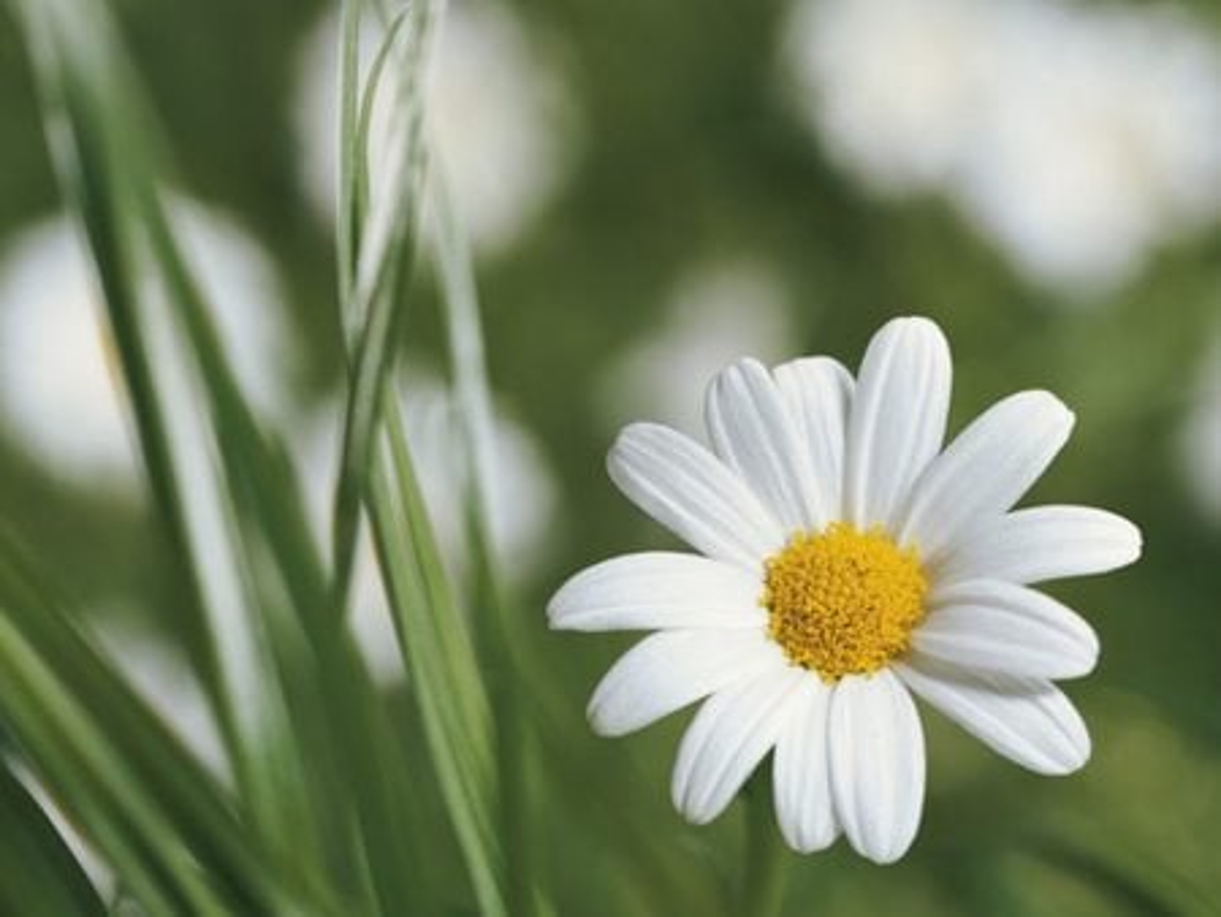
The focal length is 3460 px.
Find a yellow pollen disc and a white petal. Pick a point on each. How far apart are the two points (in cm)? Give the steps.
Yellow pollen disc: pixel (845, 600), depth ≈ 23.4 cm
White petal: pixel (657, 595), depth ≈ 23.6 cm
Offset in the image plane ≈ 1.3 cm
Depth offset = 23.6 - 23.4 = 0.2 cm
Distance = √(offset in the image plane² + depth offset²) = √(1.3² + 0.2²) = 1.3 cm
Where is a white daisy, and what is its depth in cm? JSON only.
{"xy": [847, 590], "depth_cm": 23.6}
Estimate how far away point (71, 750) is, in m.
0.241
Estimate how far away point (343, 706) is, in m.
0.252
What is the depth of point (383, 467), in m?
0.251
